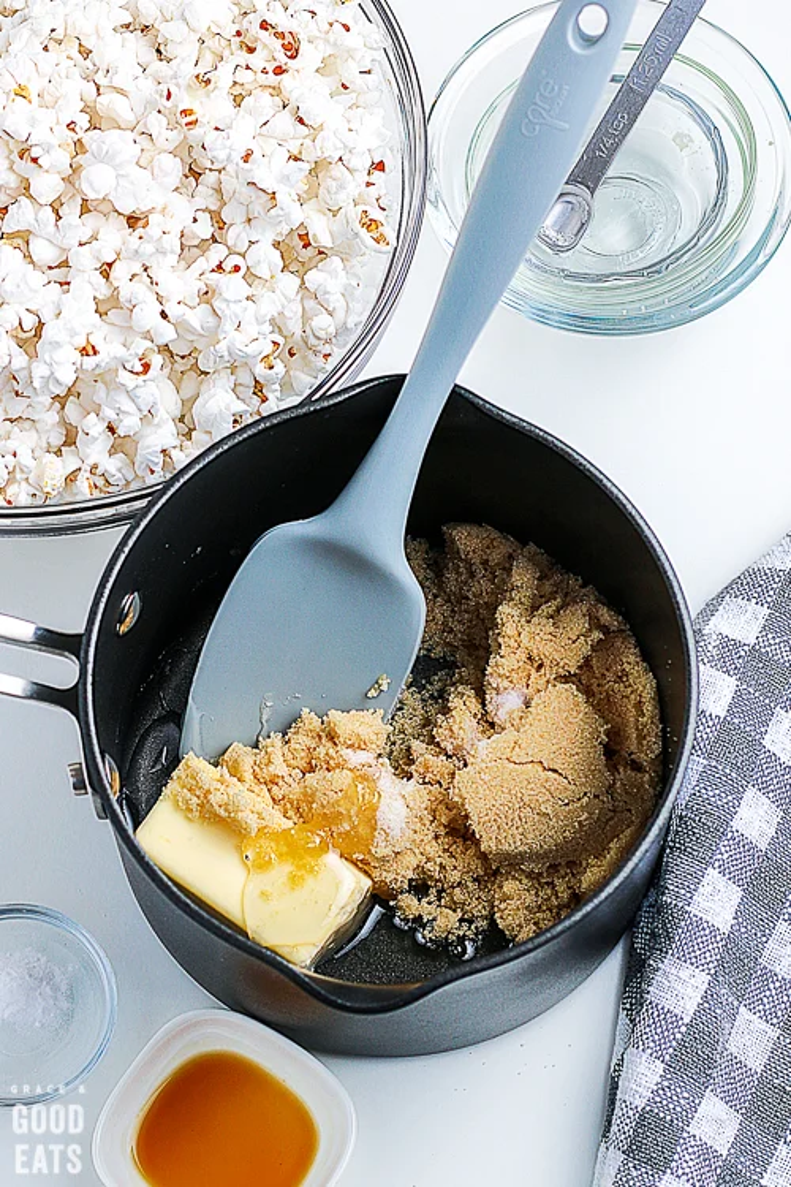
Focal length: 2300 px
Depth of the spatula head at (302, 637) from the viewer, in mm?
672 mm

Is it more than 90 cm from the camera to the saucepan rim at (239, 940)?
no

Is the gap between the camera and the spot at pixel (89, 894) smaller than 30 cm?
no

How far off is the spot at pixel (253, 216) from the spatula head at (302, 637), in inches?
4.8 in

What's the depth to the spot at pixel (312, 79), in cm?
66.1 cm

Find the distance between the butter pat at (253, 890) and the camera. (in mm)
632 mm

